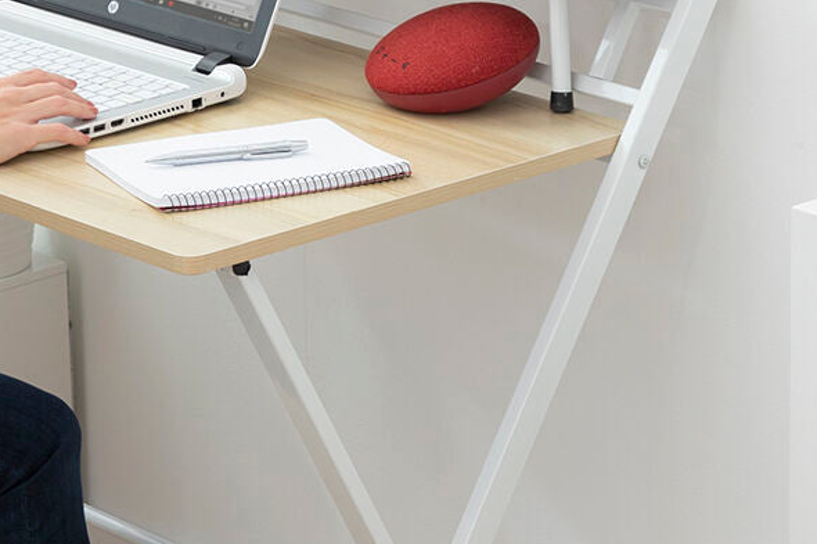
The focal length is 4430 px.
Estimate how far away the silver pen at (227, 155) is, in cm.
377.0
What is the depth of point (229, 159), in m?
3.75
